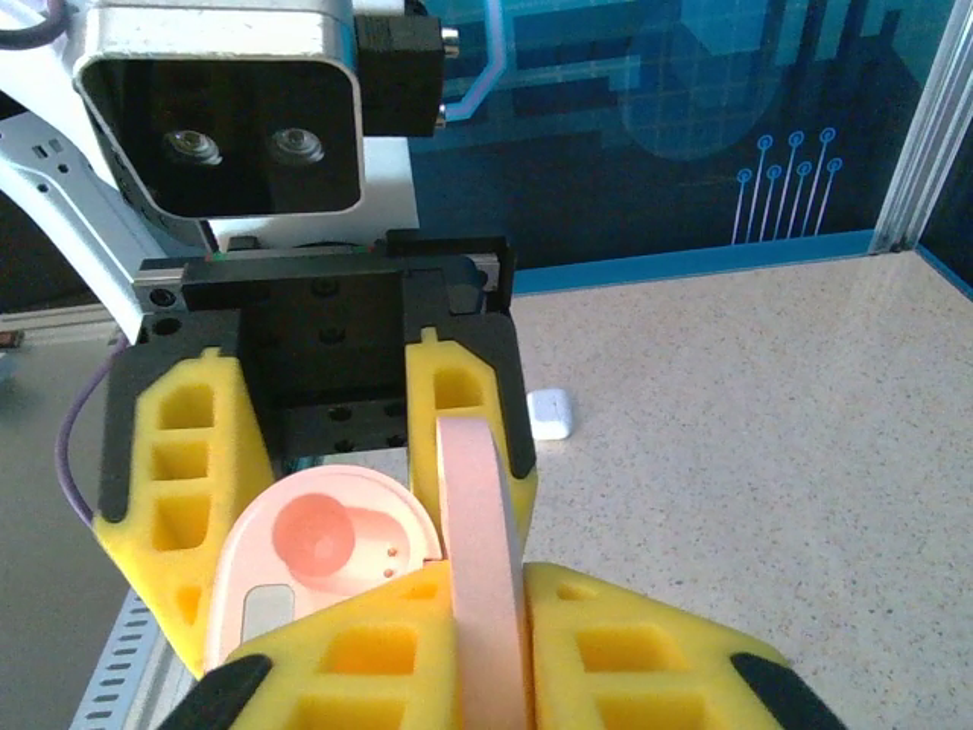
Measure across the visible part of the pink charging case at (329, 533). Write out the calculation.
Physical span ≈ 3.8 cm
Opposite edges: (213, 590), (412, 494)
Apparent span = √((412 − 213)² + (590 − 494)²) = 221 px
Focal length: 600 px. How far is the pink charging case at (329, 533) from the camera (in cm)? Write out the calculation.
Depth = focal length × physical span / apparent span = 600 × 3.8 / 221 = 10.3 cm
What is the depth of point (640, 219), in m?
0.77
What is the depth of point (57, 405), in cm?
68.1
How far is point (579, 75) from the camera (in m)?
0.65
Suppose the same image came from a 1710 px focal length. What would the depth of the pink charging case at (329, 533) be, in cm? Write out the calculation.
Depth = focal length × physical span / apparent span = 1710 × 3.8 / 221 = 29.4 cm
